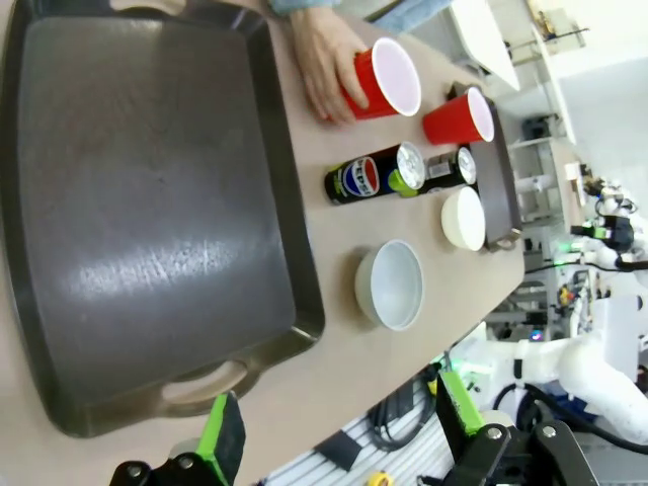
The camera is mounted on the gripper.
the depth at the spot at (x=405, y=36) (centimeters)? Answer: It's about 63.3 centimeters away.
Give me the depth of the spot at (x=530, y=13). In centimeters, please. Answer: 336.0 centimeters.
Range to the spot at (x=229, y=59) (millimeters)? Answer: It's 374 millimeters away.
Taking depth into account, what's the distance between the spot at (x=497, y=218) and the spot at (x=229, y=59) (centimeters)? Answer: I get 69.7 centimeters.
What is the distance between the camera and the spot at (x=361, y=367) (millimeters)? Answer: 498 millimeters from the camera.
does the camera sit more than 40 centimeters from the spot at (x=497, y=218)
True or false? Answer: True
